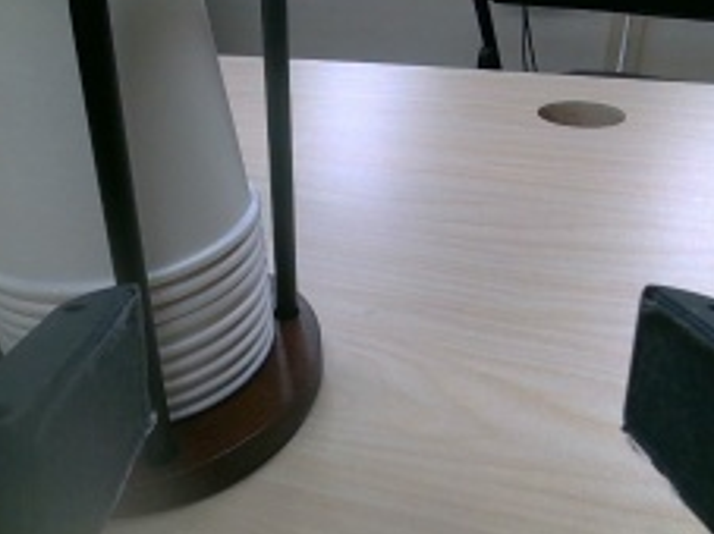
In this picture, how far from the camera is point [83, 174]?
[1] 14.1 cm
[2] 8.1 cm
[3] 24.3 cm
[4] 42.1 cm
Answer: [1] 14.1 cm
Looking at this photo, what's the depth of the cup holder @ [215, 409]?
[1] 38.0 cm
[2] 8.3 cm
[3] 17.7 cm
[4] 81.6 cm
Answer: [3] 17.7 cm
How far apart are point [448, 14] and the cup holder @ [215, 409] in real space, point to point?
[1] 507.0 cm
[2] 147.1 cm
[3] 273.1 cm
Answer: [2] 147.1 cm
Distance of point [448, 14] from the lens?
[1] 150.5 cm
[2] 254.7 cm
Answer: [1] 150.5 cm
